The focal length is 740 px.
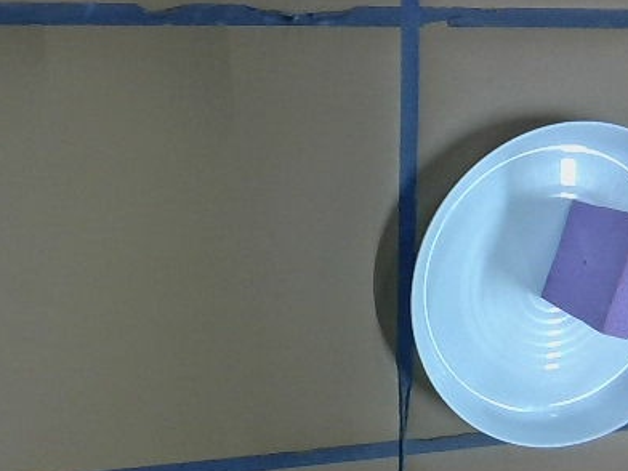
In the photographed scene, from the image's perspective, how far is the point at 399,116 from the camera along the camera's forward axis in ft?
1.29

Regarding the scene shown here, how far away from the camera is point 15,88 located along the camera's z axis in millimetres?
349

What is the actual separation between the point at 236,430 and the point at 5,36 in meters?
0.23

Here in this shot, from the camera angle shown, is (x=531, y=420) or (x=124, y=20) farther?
(x=531, y=420)

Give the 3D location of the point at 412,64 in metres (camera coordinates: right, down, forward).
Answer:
(0.051, -0.089, 0.388)

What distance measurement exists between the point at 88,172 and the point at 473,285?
0.21m

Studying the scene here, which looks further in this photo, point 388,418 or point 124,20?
point 388,418

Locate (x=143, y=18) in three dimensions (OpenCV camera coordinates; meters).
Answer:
(-0.082, -0.104, 0.356)

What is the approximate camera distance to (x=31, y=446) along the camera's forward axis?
15.15 inches

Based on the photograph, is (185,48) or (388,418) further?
(388,418)

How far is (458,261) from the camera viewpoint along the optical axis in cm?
40.9

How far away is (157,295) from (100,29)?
0.14m

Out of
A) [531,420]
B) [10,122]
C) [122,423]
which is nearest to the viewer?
[10,122]

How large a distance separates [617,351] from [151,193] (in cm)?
28.8

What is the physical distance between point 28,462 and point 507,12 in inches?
13.63

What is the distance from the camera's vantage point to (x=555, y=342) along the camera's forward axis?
0.43 metres

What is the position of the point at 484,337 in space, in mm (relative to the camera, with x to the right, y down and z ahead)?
(97, 58, 423)

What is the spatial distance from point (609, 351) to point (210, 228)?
0.815ft

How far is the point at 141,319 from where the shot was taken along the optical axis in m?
0.38

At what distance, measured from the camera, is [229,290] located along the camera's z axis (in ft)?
1.28

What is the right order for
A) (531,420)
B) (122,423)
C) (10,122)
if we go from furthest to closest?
(531,420), (122,423), (10,122)

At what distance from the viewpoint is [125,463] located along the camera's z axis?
1.304ft

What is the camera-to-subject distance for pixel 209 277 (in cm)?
38.7
